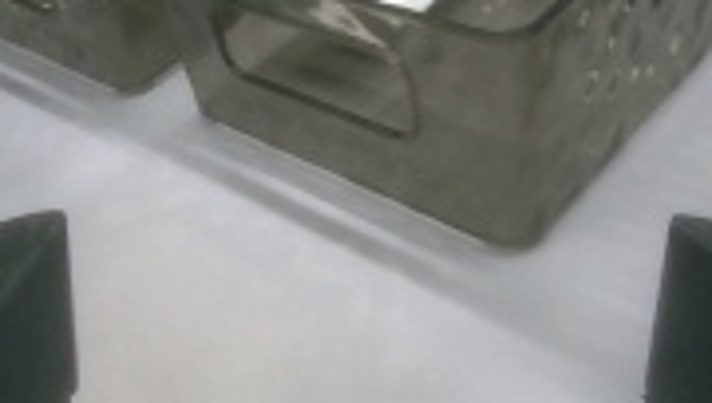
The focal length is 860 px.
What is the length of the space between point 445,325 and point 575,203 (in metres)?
0.06

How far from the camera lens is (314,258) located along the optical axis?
271 mm

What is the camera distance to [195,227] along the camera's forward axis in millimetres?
290

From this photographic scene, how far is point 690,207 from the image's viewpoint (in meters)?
0.27

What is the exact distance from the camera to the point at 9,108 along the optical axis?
36.4 centimetres

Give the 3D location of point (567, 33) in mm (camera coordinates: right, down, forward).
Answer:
(53, -42, 223)

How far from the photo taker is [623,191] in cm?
27.5

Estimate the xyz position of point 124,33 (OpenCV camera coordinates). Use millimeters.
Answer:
(-93, -67, 339)

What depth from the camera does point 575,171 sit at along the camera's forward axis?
0.26 metres

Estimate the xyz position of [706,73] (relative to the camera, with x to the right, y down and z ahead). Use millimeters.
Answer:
(122, -45, 312)

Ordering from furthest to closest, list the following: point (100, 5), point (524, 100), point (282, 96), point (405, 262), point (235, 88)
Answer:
1. point (100, 5)
2. point (235, 88)
3. point (282, 96)
4. point (405, 262)
5. point (524, 100)

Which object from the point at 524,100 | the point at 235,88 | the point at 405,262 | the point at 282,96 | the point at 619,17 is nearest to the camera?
the point at 524,100

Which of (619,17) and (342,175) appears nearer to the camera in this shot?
(619,17)

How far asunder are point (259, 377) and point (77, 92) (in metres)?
0.18

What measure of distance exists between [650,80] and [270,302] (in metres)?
0.14

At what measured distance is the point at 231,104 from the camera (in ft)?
1.03

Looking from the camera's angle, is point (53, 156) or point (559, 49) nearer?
point (559, 49)

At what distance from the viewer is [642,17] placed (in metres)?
0.26

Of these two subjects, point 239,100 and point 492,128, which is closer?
point 492,128

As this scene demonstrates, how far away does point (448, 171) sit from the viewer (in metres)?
0.25

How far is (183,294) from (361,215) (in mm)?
63

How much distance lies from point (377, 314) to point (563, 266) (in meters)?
0.06

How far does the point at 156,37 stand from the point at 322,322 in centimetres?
16.0
